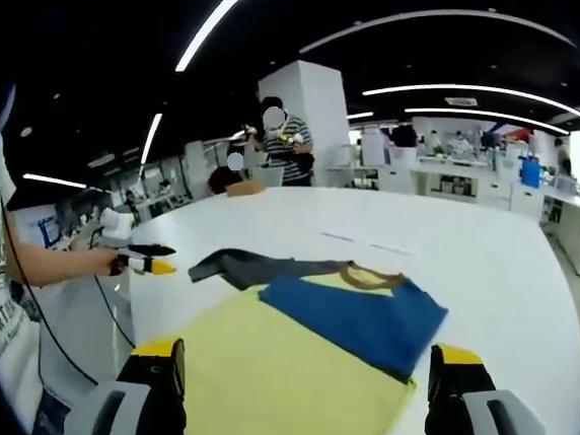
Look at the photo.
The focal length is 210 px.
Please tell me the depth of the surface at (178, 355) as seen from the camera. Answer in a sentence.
The depth is 8.1 cm.
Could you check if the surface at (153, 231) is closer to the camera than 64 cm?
no
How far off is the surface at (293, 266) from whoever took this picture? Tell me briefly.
47.3 cm or so.
